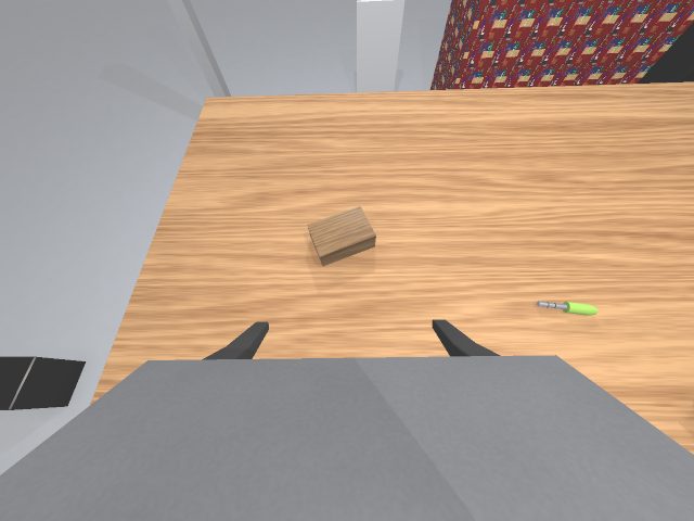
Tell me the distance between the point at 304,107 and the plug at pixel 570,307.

Approx. 49.9 centimetres

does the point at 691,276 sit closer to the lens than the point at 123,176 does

Yes

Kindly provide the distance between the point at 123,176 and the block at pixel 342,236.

Approx. 197.1 centimetres

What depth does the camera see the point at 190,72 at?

Approx. 210.5 centimetres

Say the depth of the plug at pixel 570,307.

Approx. 29.2 centimetres

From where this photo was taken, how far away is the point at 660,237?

Approx. 33.9 centimetres

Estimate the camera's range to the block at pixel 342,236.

Approx. 32.4 centimetres

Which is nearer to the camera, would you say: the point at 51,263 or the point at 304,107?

The point at 304,107

